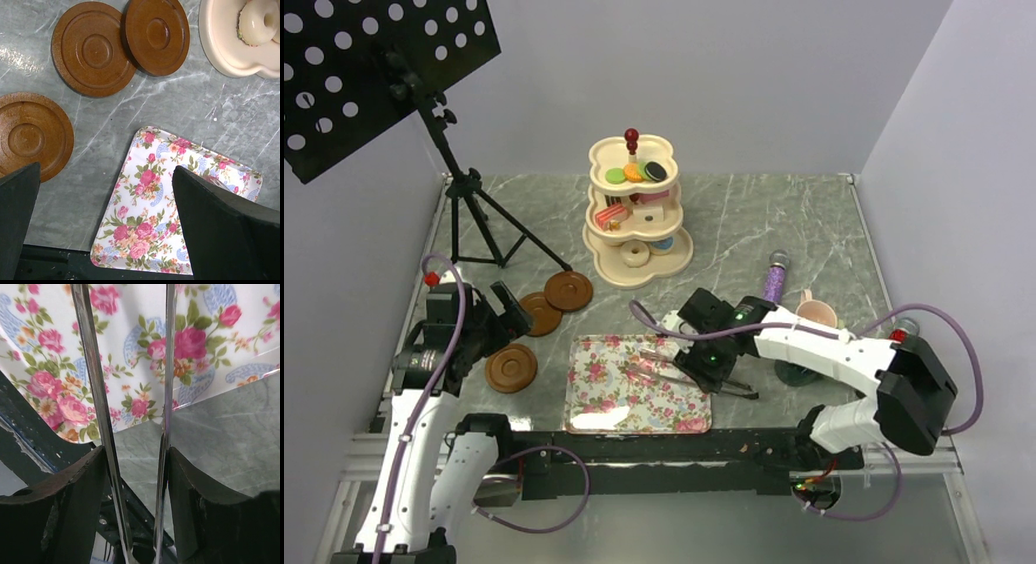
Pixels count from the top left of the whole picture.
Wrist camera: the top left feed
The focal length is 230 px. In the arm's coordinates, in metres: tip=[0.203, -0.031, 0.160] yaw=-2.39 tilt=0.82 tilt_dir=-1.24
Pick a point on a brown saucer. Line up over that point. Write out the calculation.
Brown saucer: at (23, 135)
Spot straight below the gripper: (62, 139)
Offset right in the picture ≈ -0.045 m
Offset up in the picture ≈ 0.006 m
Picture right, in the arm's axes = (cos(yaw), sin(yaw)) = (cos(-2.39), sin(-2.39)) = (-0.731, -0.683)
Picture up, in the arm's axes = (-sin(yaw), cos(yaw)) = (0.683, -0.731)
Move = offset right × picture right + offset up × picture up = -0.045 × (-0.731, -0.683) + 0.006 × (0.683, -0.731) = (0.037, 0.026) m
New position = tip + move = (0.203, -0.031) + (0.037, 0.026) = (0.240, -0.005) m
Length of the move = √(0.037² + 0.026²) = 0.045 m
Already lined up (within 0.02 m)? 0.045 ≥ 0.02, so no
